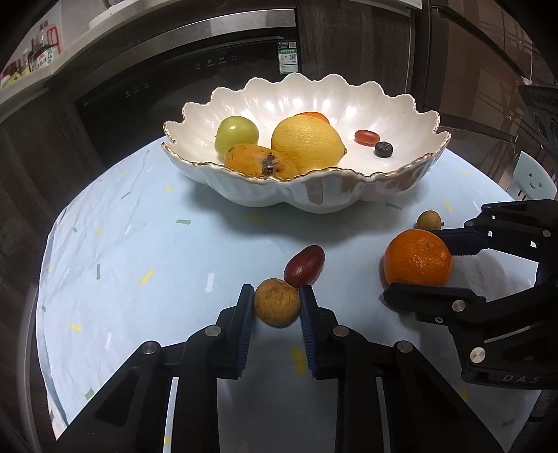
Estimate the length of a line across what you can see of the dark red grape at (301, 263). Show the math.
Actual size ~ 1.9 cm
Edges: (292, 258), (319, 274)
Size in pixels = sqrt((319 - 292)**2 + (274 - 258)**2) = 31 px
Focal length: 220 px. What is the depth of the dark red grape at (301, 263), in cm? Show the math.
Depth = focal length * actual size / size in pixels = 220 * 1.9 / 31 = 13.5 cm
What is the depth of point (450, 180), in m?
0.181
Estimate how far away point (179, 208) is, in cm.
18.9
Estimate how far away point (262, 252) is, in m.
0.151
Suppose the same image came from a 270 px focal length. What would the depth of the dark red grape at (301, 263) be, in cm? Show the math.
Depth = focal length * actual size / size in pixels = 270 * 1.9 / 31 = 16.5 cm
